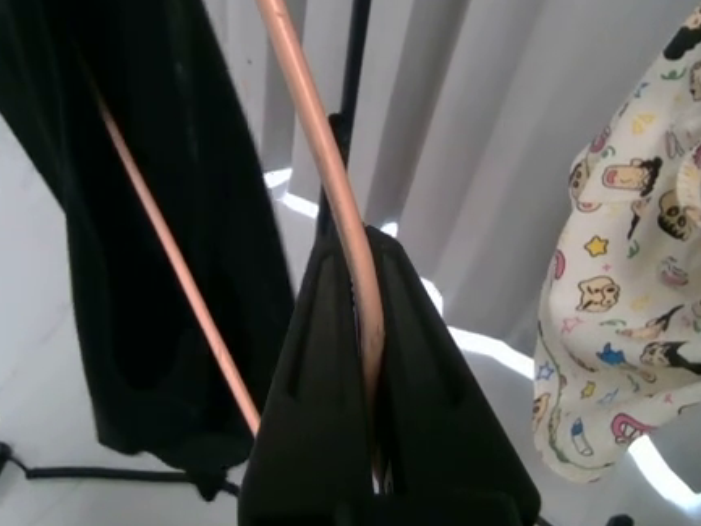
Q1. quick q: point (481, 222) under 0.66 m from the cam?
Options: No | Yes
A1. No

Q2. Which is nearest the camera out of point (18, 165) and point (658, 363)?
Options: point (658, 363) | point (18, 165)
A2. point (658, 363)

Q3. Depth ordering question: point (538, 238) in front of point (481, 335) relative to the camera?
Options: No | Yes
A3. Yes

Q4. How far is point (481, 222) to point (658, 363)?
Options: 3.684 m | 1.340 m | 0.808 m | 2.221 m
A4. 0.808 m

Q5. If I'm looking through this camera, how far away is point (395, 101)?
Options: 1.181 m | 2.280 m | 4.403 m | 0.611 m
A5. 1.181 m

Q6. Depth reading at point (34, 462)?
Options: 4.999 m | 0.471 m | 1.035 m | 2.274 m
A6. 1.035 m

